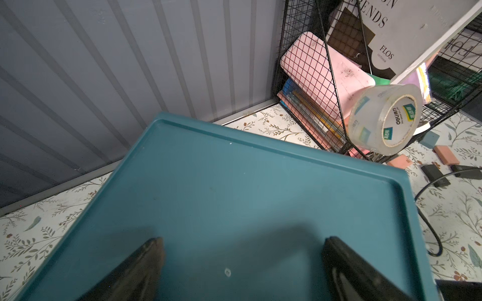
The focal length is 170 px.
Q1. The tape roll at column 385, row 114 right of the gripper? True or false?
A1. True.

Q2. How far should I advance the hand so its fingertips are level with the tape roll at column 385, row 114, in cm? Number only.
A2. 18.8

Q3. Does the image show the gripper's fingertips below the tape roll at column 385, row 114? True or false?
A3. True.

